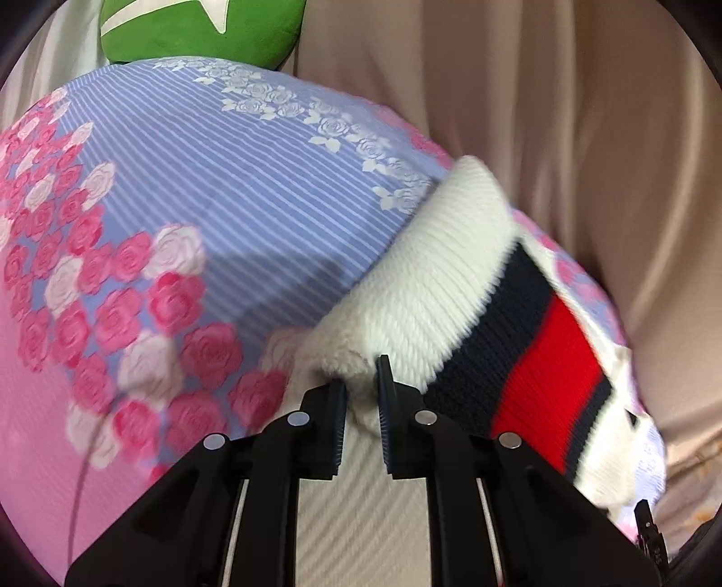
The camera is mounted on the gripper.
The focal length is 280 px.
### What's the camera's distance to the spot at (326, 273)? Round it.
About 15 cm.

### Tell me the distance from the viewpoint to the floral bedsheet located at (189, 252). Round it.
About 13 cm.

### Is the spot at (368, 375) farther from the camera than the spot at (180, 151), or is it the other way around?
The spot at (180, 151).

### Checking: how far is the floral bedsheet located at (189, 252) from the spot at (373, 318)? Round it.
About 10 cm.

